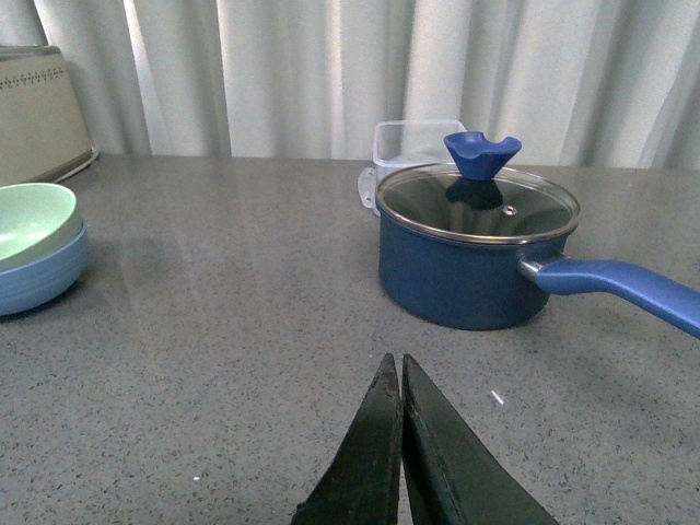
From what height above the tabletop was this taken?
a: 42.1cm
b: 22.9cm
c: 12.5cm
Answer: b
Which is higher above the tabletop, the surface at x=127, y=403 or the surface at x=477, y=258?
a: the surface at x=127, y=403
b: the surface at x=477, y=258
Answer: b
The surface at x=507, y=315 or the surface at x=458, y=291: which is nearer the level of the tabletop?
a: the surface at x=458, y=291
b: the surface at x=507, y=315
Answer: b
